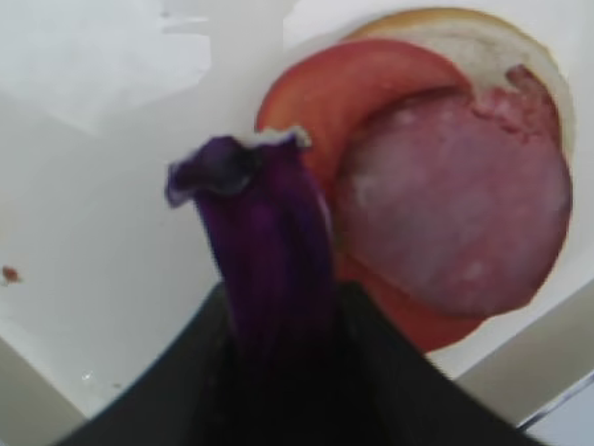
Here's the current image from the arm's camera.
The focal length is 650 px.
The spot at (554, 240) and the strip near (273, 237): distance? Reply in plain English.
Straight-line distance, the spot at (554, 240) to the strip near (273, 237): 4.0 inches.
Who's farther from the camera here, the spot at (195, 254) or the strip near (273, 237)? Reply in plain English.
In this photo, of the spot at (195, 254) and the strip near (273, 237), the more distant one is the spot at (195, 254).
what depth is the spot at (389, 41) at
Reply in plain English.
The spot at (389, 41) appears at a camera distance of 6.5 inches.
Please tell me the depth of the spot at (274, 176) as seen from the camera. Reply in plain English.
The spot at (274, 176) lies at roughly 3.9 inches from the camera.
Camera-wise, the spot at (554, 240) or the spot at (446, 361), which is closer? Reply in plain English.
Of the spot at (554, 240) and the spot at (446, 361), the camera is closer to the spot at (554, 240).
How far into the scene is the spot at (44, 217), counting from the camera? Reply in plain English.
Along the camera's viewing axis, the spot at (44, 217) is 7.7 inches out.
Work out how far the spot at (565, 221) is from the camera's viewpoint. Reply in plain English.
The spot at (565, 221) is at a depth of 6.7 inches.
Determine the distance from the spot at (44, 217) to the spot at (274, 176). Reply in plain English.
From the spot at (44, 217) to the spot at (274, 176) it is 4.7 inches.
